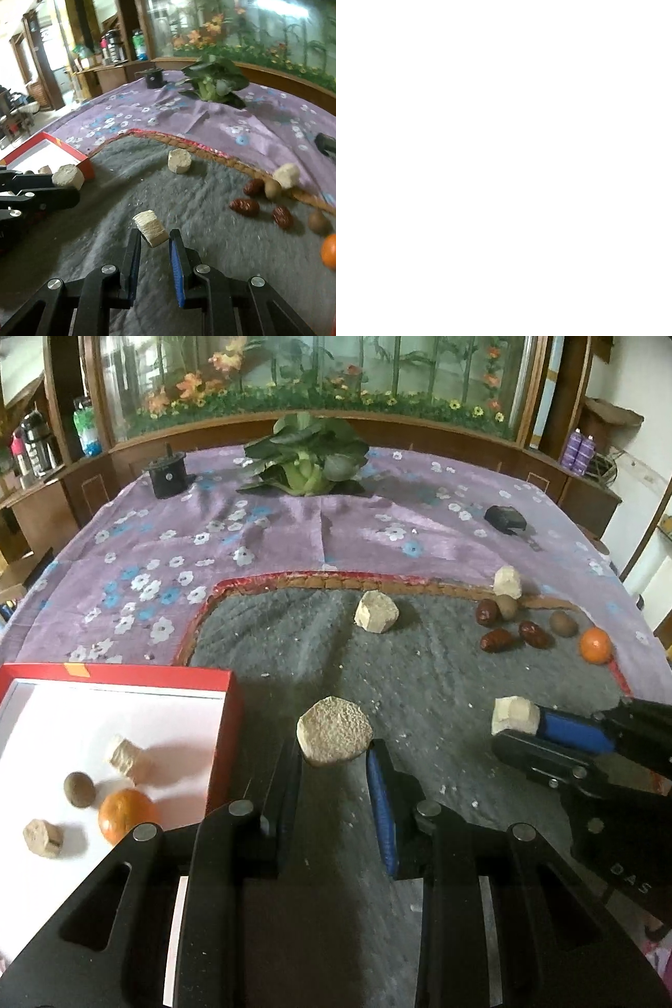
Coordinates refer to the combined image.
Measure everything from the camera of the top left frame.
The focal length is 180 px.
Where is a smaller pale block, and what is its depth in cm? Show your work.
Position in the image: (151, 229)
Opposite edges: (140, 212), (162, 243)
Apparent size = √((162 - 140)² + (243 - 212)²) = 38 px
Real size ≈ 2.5 cm
Distance = focal length × real size / apparent size = 180 × 2.5 / 38 = 11.8 cm
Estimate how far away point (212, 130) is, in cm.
28.5
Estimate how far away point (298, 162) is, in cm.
18.5
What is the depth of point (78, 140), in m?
0.35
